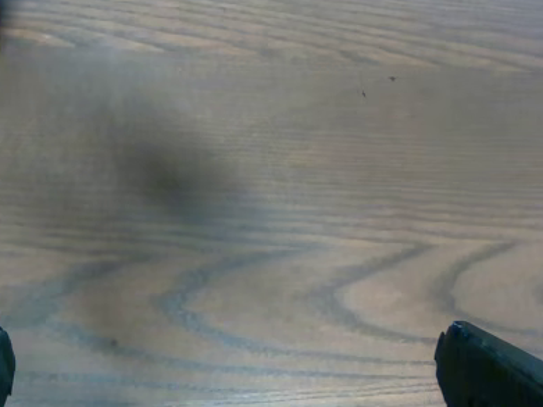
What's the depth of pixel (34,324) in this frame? 27.8 centimeters
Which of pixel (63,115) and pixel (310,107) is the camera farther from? pixel (310,107)
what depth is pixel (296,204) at 36.0 centimeters
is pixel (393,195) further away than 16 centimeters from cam yep
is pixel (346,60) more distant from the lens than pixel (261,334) yep
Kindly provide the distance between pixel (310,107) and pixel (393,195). 10.3 centimeters
